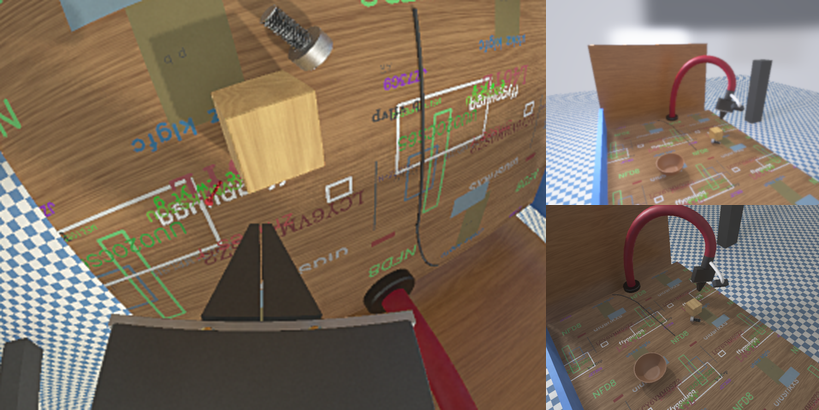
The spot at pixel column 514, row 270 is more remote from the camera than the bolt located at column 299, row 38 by 34 centimetres.
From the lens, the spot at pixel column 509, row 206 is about 49 centimetres away.
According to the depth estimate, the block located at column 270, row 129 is 18 centimetres from the camera.
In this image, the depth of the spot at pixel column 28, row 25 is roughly 13 centimetres.
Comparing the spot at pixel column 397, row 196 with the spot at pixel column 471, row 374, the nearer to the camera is the spot at pixel column 397, row 196.
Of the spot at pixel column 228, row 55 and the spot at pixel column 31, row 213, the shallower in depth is the spot at pixel column 228, row 55.
